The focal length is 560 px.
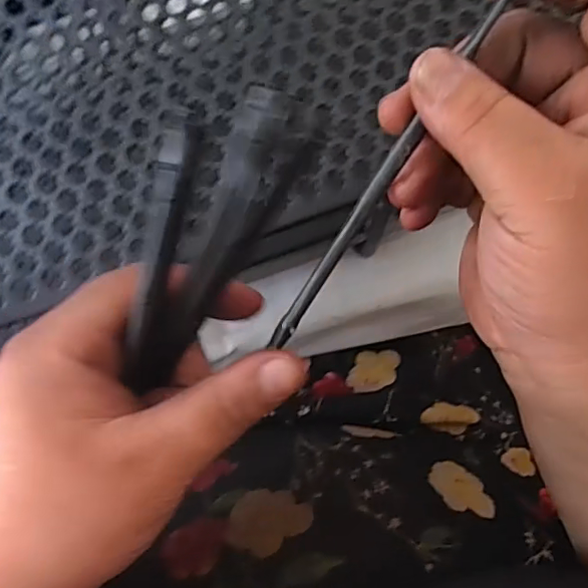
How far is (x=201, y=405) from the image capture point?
163 millimetres

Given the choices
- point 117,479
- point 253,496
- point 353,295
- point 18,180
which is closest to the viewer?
point 117,479

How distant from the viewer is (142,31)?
240 millimetres

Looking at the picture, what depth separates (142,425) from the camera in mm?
158

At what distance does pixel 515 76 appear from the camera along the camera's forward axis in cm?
18.2

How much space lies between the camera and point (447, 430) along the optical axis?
353 mm

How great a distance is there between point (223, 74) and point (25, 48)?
2.99 inches

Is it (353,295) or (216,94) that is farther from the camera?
(353,295)

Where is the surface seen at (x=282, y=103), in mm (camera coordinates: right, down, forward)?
(-4, -73, 237)

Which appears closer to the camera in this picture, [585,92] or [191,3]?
[585,92]

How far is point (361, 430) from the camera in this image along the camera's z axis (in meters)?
0.310

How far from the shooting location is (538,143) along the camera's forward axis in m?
0.150

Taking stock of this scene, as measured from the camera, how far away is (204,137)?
23.0 centimetres

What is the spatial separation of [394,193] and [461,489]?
164 mm

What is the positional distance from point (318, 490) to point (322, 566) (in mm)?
41

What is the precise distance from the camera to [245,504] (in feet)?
0.826

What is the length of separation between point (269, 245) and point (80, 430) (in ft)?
0.376

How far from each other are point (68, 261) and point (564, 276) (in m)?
0.174

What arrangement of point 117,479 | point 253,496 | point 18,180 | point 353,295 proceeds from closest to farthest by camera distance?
point 117,479, point 18,180, point 253,496, point 353,295

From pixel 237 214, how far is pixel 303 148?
0.125 ft

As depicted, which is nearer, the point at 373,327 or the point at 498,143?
the point at 498,143

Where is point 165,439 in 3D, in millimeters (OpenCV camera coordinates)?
(-37, 42, 155)

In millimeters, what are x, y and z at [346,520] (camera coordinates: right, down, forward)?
(24, 104, 242)
